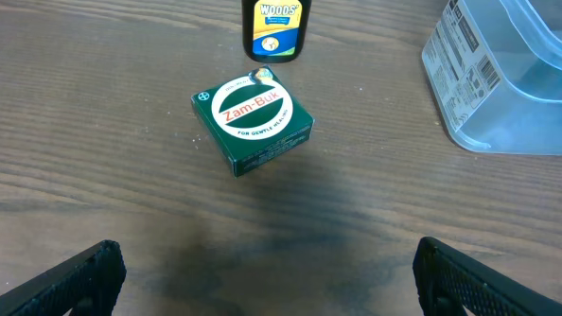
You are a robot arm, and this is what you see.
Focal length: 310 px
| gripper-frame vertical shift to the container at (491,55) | up by 4.1 centimeters |
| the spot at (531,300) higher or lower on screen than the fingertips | lower |
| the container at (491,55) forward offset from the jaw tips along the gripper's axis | 11.6 centimeters |
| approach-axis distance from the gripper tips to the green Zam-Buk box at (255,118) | 12.6 centimeters |
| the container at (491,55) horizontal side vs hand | right |
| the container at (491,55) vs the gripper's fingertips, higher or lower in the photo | higher |
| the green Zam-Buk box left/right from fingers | left by 0.3 centimeters |
